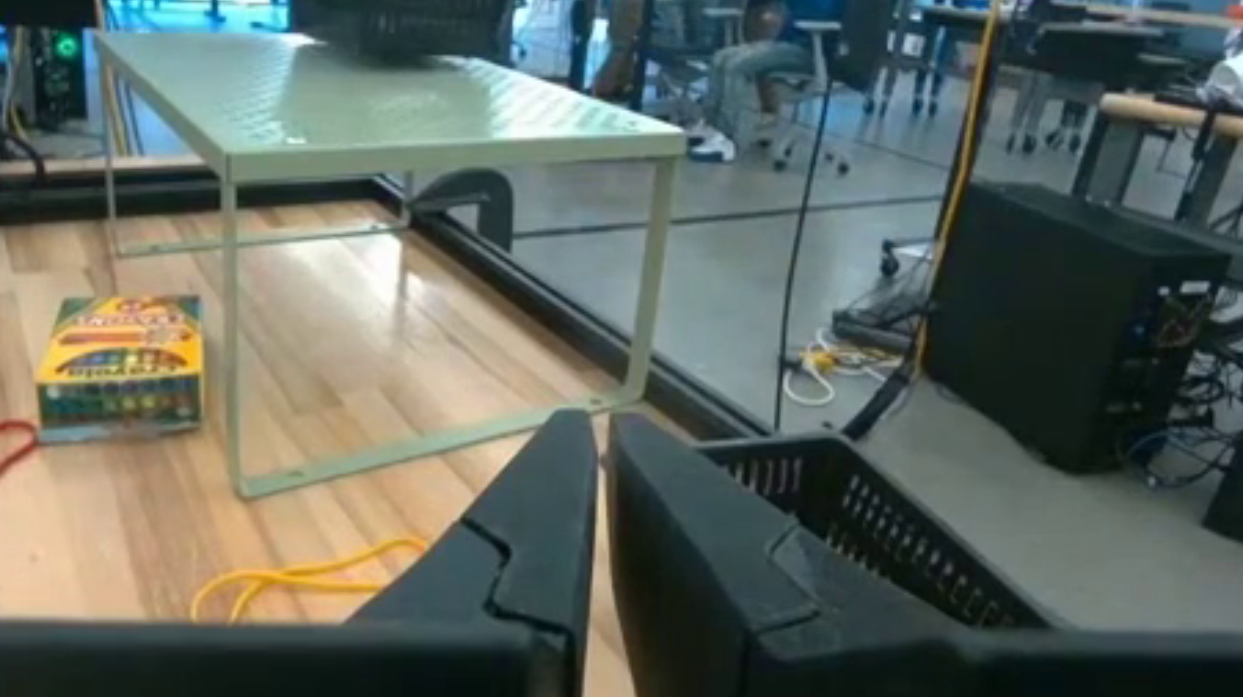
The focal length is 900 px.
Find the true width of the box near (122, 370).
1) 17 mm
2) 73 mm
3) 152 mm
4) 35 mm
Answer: 2
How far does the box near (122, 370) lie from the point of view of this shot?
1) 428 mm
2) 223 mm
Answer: 1
